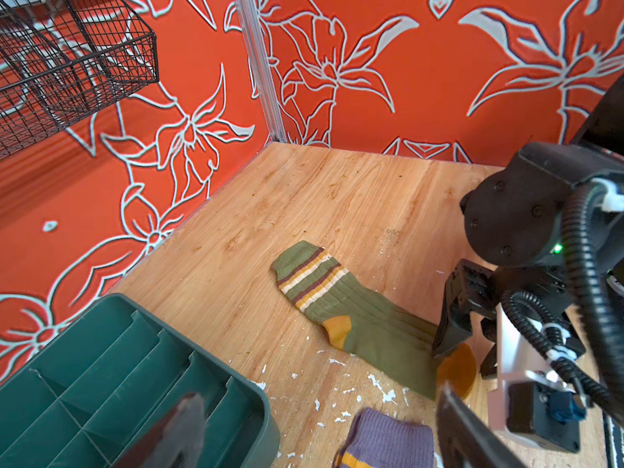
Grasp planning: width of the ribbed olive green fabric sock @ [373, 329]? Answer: about 0.093 m
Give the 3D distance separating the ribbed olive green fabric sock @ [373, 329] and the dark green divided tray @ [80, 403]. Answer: about 0.364 m
